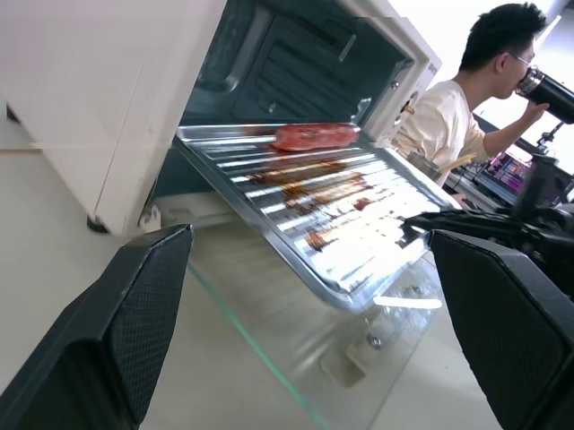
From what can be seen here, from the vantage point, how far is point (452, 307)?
89 millimetres

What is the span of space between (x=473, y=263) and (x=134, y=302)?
0.073 meters

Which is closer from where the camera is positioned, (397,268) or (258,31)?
(397,268)

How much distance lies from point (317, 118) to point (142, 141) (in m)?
0.350

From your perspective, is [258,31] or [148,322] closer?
[148,322]

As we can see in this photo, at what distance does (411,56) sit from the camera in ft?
1.315

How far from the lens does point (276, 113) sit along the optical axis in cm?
51.2

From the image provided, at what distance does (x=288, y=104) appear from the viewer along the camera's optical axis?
1.654 ft

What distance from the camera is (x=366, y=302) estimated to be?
0.593 feet

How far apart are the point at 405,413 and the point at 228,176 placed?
20.2cm

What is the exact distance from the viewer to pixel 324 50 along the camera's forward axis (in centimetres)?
45.6

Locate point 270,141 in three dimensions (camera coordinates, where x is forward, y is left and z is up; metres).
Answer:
(0.310, 0.015, 0.066)

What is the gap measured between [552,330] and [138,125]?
188 millimetres

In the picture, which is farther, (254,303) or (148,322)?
(254,303)

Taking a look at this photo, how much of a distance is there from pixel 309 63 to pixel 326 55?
0.024m

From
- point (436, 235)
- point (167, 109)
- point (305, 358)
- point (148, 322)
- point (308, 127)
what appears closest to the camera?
point (148, 322)

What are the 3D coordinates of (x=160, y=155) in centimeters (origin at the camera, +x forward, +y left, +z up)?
(18.8, 6.7, 3.2)

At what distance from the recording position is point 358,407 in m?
0.229

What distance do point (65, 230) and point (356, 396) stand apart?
0.221 m

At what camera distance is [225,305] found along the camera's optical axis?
242 mm

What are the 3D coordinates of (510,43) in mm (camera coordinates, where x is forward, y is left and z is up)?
(945, -605, 468)

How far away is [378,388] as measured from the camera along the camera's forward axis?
0.819 ft

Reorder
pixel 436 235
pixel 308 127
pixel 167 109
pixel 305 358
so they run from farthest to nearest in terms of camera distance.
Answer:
pixel 308 127 → pixel 305 358 → pixel 167 109 → pixel 436 235
